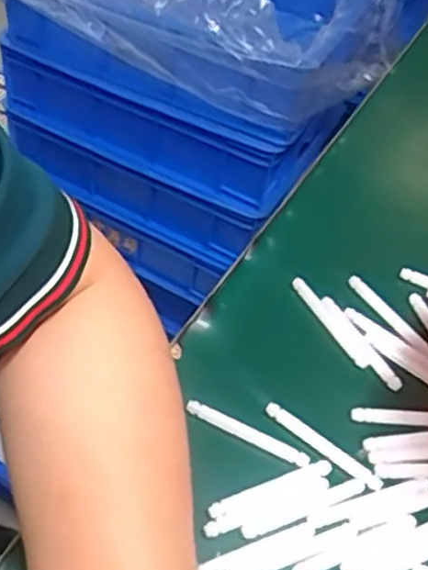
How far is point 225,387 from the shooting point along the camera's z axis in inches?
13.73

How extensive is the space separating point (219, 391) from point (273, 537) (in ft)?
0.231

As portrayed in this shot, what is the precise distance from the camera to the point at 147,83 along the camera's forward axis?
808 millimetres

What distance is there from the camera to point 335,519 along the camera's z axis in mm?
315

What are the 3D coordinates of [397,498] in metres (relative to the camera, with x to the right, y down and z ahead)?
(0.078, 0.092, 0.325)

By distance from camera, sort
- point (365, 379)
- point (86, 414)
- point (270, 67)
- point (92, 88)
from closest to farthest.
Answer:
1. point (86, 414)
2. point (365, 379)
3. point (270, 67)
4. point (92, 88)

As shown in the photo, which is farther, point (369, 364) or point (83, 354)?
point (369, 364)

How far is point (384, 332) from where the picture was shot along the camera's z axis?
0.377m

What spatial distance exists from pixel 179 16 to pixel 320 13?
27.3 cm

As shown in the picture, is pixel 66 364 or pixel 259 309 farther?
pixel 259 309

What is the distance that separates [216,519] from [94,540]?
82 millimetres

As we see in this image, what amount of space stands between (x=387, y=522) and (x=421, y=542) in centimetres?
1.5

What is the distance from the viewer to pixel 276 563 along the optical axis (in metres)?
0.300

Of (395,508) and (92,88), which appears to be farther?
(92,88)

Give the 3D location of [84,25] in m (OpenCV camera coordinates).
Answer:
(-0.142, -0.285, 0.762)

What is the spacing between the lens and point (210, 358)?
14.18 inches

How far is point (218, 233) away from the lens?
934mm

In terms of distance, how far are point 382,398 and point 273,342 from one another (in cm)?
5.9

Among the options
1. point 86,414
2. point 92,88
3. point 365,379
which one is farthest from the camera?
point 92,88

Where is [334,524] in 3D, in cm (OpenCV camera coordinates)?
(5.0, 10.1, 31.4)

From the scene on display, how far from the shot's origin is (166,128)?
85.2 centimetres

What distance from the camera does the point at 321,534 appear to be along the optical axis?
0.310 m

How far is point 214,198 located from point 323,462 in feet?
1.964
